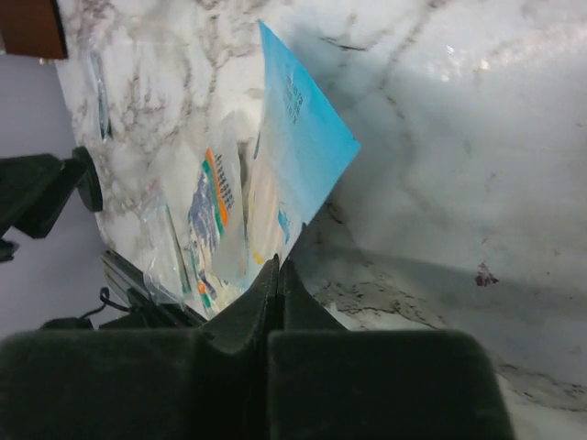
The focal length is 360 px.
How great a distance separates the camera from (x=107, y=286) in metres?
0.723

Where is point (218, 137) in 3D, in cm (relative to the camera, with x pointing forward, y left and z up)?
(22.8, 4.9, 5.4)

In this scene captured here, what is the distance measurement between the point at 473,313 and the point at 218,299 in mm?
165

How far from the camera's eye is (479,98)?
4.16 inches

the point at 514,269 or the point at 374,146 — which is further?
the point at 374,146

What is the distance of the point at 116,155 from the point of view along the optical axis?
1.422 feet

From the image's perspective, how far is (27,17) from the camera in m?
0.461

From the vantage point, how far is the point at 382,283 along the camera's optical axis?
154 mm

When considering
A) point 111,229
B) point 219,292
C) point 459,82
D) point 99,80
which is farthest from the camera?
point 111,229

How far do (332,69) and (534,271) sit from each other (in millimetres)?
103

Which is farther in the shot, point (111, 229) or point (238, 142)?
point (111, 229)

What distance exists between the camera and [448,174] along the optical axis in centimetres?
11.9

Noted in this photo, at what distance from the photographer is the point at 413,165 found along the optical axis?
0.421ft

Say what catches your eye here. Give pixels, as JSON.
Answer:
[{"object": "blue packet", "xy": [303, 137]}]

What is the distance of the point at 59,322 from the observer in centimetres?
43.3

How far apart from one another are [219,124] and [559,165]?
182 millimetres

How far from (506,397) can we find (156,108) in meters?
0.303

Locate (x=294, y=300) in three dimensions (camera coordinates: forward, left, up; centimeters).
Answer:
(9.9, 0.0, -2.1)
